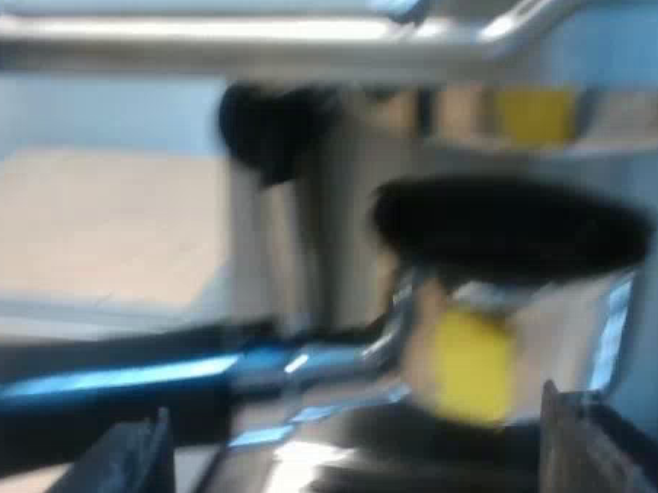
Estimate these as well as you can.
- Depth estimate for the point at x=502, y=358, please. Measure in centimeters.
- 16.9 cm
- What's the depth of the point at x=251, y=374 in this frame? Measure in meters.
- 0.180 m
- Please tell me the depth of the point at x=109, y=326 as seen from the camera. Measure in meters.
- 0.447 m
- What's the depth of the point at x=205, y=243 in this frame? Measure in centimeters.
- 57.2 cm
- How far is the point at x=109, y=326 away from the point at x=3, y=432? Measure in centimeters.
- 28.8 cm
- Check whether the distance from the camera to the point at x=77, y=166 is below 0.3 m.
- no
